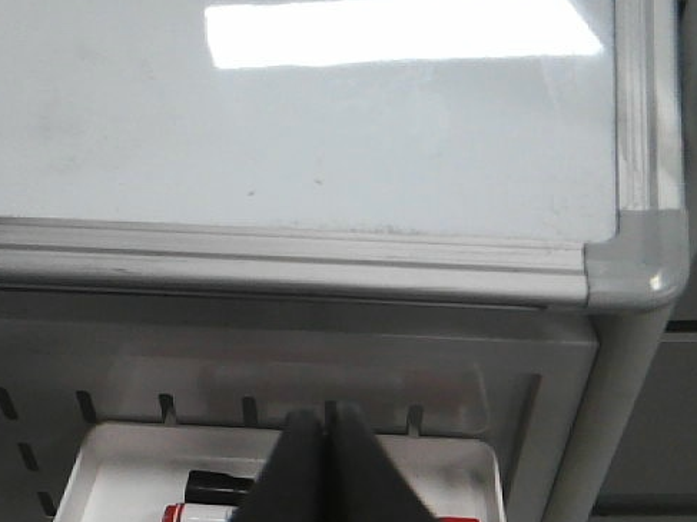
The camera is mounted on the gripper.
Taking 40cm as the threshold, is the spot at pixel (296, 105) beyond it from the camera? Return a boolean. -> false
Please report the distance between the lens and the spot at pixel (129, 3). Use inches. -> It's 9.5in away.
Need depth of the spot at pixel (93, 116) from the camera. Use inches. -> I'd estimate 9.2in.
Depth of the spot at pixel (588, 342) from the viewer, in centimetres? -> 28.7cm or so.
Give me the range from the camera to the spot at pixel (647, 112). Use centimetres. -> Roughly 23.2cm.
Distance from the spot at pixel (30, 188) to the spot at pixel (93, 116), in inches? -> roughly 1.2in
